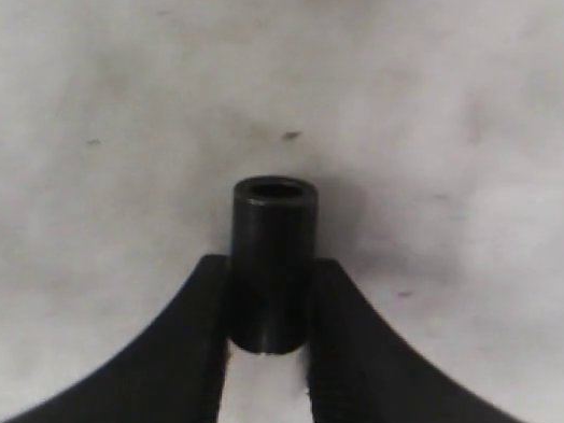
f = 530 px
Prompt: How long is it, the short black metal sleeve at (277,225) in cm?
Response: 3.6

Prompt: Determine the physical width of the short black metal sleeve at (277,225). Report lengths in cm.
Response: 1.6

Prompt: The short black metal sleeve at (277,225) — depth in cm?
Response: 10.1

